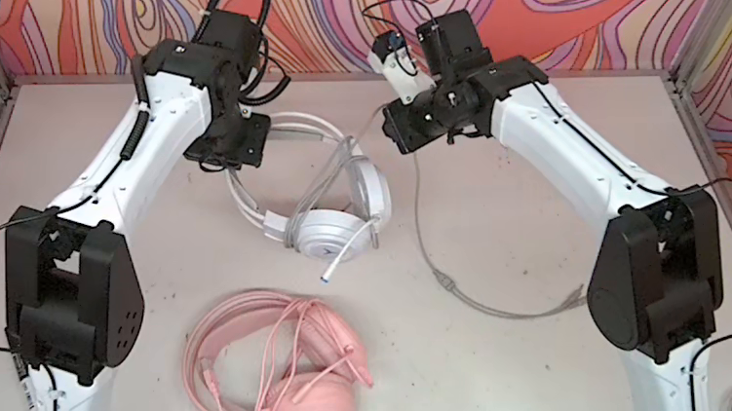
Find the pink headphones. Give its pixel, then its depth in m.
(327, 367), 0.776 m
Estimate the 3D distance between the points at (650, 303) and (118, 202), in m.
0.43
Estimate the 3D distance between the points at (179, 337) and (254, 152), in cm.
26.9
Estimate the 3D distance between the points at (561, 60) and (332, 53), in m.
0.41
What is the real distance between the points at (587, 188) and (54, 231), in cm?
44.7
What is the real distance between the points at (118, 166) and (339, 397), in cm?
39.5
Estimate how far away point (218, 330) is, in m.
0.89
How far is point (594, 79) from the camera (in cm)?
128.8
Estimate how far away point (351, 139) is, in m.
0.92
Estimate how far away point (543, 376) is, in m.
0.91
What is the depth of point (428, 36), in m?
0.81
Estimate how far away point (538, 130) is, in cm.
66.9
